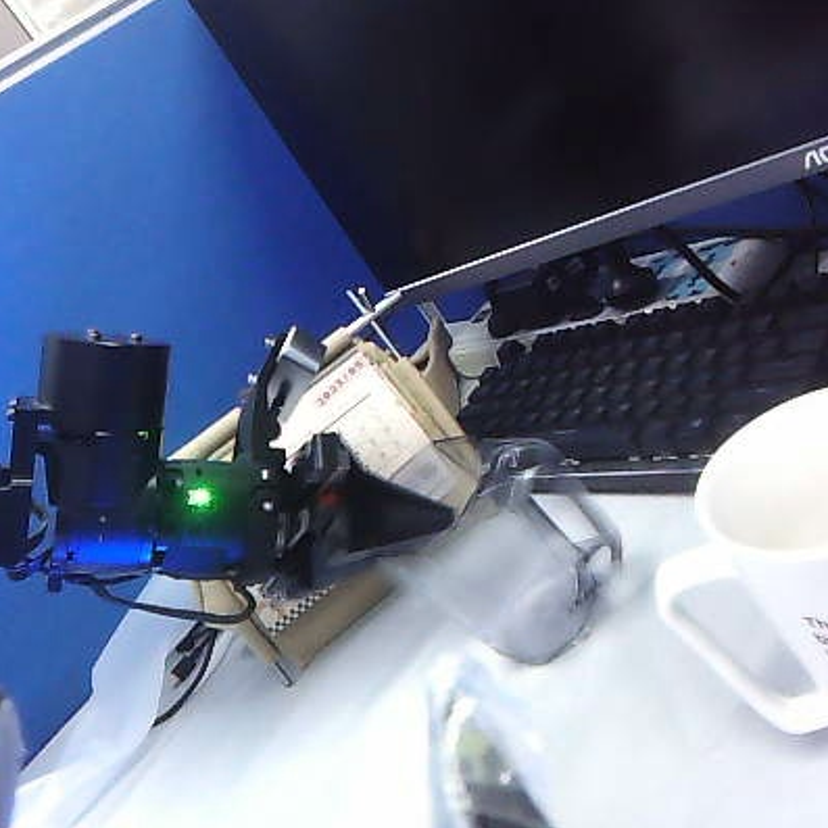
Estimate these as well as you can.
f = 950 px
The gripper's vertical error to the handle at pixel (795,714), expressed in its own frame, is 0.235 m down.
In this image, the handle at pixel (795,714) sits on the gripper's right.
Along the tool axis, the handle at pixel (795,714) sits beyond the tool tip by 0.175 m.
